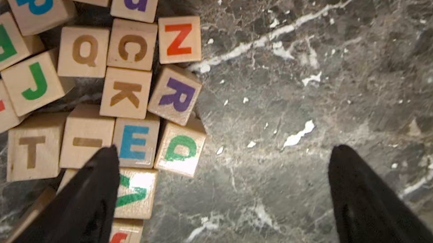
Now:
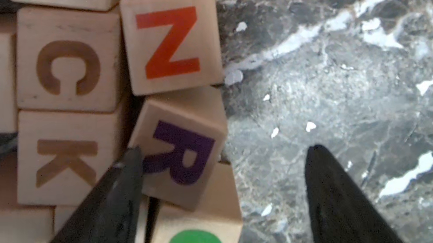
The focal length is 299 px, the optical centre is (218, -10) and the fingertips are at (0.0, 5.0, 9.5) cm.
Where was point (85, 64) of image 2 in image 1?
[140, 46]
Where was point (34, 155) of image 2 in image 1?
[111, 89]
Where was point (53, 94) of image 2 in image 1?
[124, 60]
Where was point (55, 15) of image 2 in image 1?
[129, 23]
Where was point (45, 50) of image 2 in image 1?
[123, 38]
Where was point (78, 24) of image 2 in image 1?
[139, 28]
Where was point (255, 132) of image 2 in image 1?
[215, 101]
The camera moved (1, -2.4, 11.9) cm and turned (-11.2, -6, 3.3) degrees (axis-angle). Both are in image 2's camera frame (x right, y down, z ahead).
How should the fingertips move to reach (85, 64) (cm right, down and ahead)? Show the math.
Same point in image 1: (140, 46)
Lens distortion: small
Corrected for the turn = (140, 46) rotated by (11.2, 6, -3.3) degrees = (175, -10)
Shift in x = 175 - 85 = 90 px
Pixels from centre = 175 - 218 = -43 px
Depth = (focal length · move right - pixels from centre · move ahead) / shift = (299 · 1 - (-43) · 11.9) / 90 = (299 - (-511.7)) / 90 = 810.7 / 90 = 9.0 cm
Right of the camera = (x - centre x) · depth / focal length = (85 - 218) · 9.0 / 299 = -4.0 cm
Down from the camera = (y - centre y) · depth / focal length = (64 - (-10)) · 9.0 / 299 = 2.2 cm
Offset = (right, down, depth) - fingertips = (-4.0, 2.2, 9.0) - (0.0, 5.0, 9.5) = (-4.0, -2.8, -0.5) cm
Between the fingers? no
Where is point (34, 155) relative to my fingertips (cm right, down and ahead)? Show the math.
Same point in image 1: (111, 89)
Lens distortion: small
Corrected for the turn = (111, 89) rotated by (11.2, 6, -3.3) degrees = (153, 30)
Shift in y = 30 - 155 = -125 px
Pixels from centre = 30 - (-10) = 40 px
Depth = (focal length · move down - pixels from centre · move ahead) / shift = (299 · (-2.4) - 40 · 11.9) / (-125) = (-717.6 - 476) / (-125) = -1193.6 / (-125) = 9.5 cm
Right of the camera ≈ -5.9 cm
Down from the camera ≈ 4.9 cm
Offset = (right, down, depth) - fingertips = (-5.9, 4.9, 9.5) - (0.0, 5.0, 9.5) = (-5.9, -0.1, 0.0) cm
Between the fingers? no
